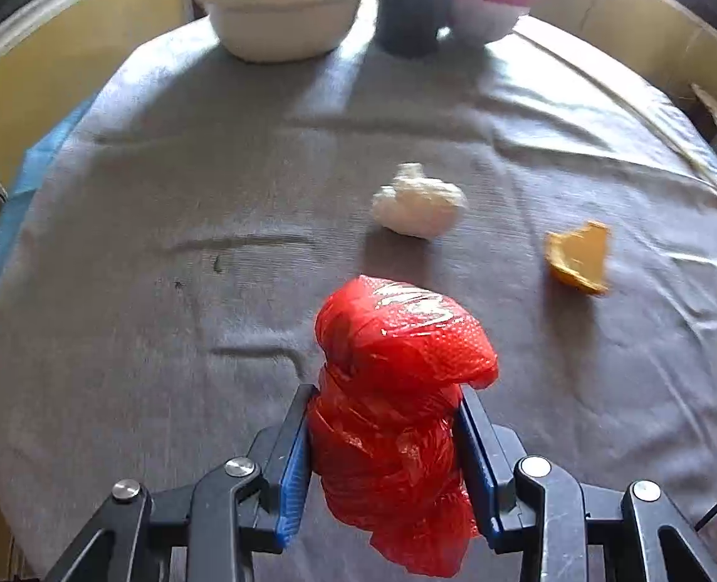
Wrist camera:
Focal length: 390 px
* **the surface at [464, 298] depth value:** 220 millimetres
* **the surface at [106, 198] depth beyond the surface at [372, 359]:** 151 millimetres
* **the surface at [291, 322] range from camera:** 206 millimetres
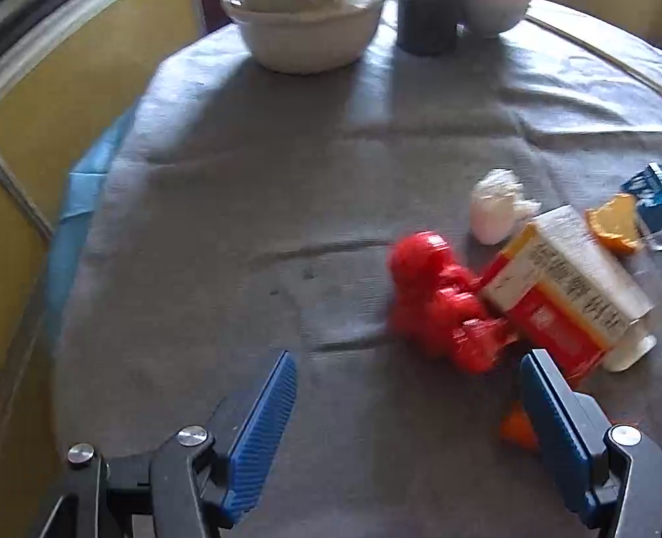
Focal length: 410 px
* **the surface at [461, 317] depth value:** 206 millimetres
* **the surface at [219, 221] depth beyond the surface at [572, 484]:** 230 millimetres
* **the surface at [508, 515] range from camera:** 178 millimetres
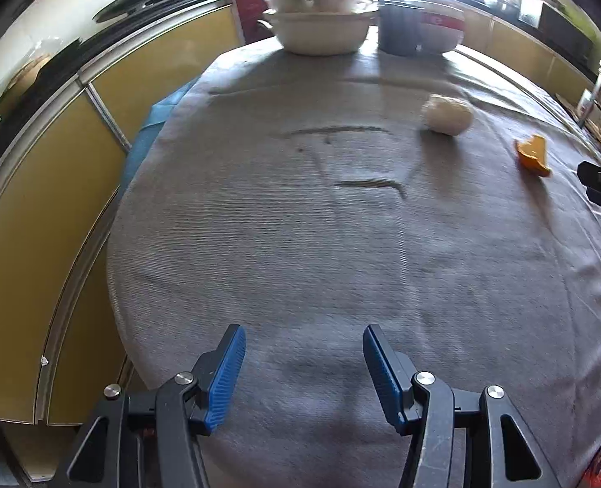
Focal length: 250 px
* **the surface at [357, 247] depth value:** 157 millimetres
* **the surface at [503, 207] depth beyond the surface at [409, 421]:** 105 millimetres
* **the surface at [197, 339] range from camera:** 136 millimetres
